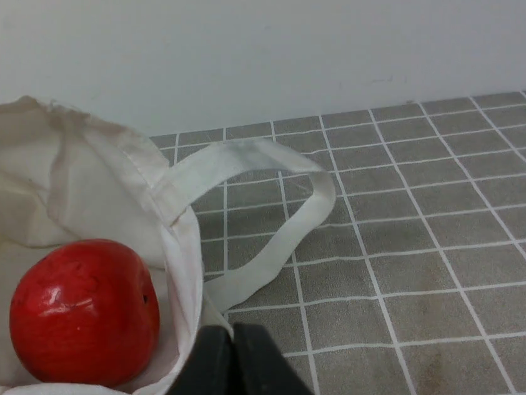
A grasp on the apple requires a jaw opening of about 8.0 cm.
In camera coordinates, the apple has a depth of 27.9 cm.
